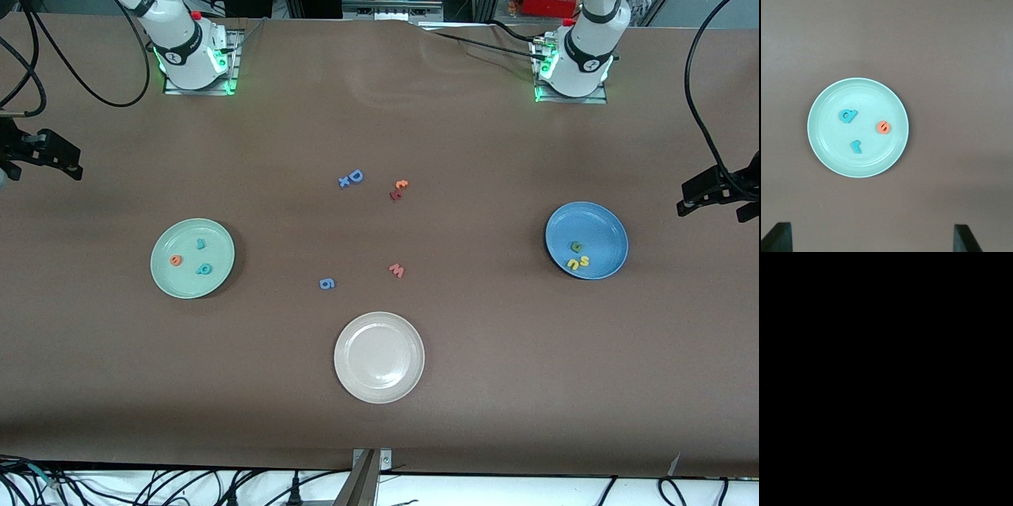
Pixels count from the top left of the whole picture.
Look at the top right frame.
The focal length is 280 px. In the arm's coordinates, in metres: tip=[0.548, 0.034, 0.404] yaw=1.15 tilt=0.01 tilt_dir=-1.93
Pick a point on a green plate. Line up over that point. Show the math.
Green plate: pixel (828, 151)
Spot straight below the gripper: (887, 137)
Gap right in the image ≈ -0.122 m
Gap up in the image ≈ -0.027 m
Image right, in the arm's axes = (cos(yaw), sin(yaw)) = (cos(1.15), sin(1.15)) = (0.408, 0.913)
Image up, in the arm's axes = (-sin(yaw), cos(yaw)) = (-0.913, 0.408)
Move = gap right × image right + gap up × image up = -0.122 × (0.408, 0.913) + (-0.027) × (-0.913, 0.408) = (-0.025, -0.122) m
Target = tip + move = (0.548, 0.034) + (-0.025, -0.122) = (0.523, -0.088) m
Length of the move = √((-0.025)² + (-0.122)²) = 0.125 m
Lined up before moving (within 0.02 m)? 0.125 ≥ 0.02, so no
